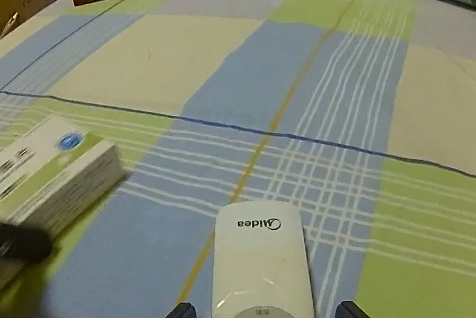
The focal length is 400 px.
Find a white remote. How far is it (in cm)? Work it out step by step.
Location: (262, 303)
Edge pixels: (212, 310), (314, 310)
Size in pixels = 314 − 212 = 102 px
Physical size ≈ 3.7 cm
Distance from the camera = focal length × physical size ÷ size in pixels = 400 × 3.7 ÷ 102 = 14.5 cm
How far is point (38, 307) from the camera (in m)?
0.172
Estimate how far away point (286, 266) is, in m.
0.169
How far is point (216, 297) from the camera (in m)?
0.147
